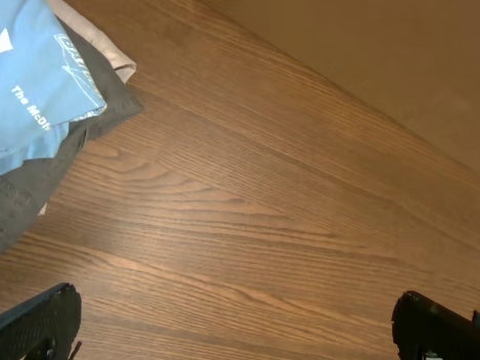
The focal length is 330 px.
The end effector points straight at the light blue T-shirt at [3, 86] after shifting 20.6 centimetres left and 2.3 centimetres up.
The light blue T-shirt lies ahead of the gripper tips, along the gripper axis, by 22.4 centimetres.
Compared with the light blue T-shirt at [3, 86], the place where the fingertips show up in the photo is lower.
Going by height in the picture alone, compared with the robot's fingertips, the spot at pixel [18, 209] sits higher.
